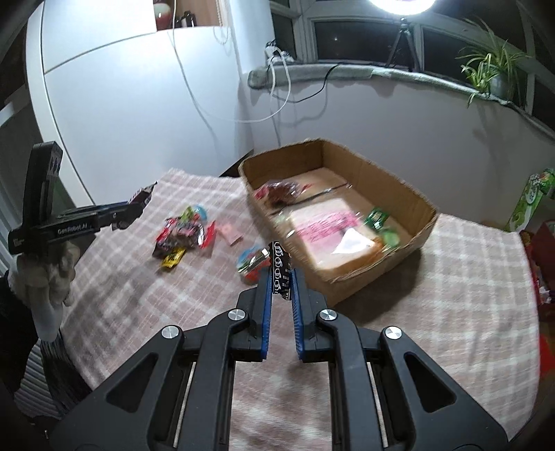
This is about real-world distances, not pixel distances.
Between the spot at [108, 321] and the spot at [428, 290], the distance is 0.41 m.
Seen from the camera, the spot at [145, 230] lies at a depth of 0.33 m.
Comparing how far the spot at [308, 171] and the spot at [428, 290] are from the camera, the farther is the spot at [308, 171].
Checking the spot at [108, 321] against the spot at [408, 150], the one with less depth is the spot at [108, 321].
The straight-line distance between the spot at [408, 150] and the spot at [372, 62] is 0.87 m.
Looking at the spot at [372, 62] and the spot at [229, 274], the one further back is the spot at [372, 62].
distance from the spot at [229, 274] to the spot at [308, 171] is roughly 0.25 m
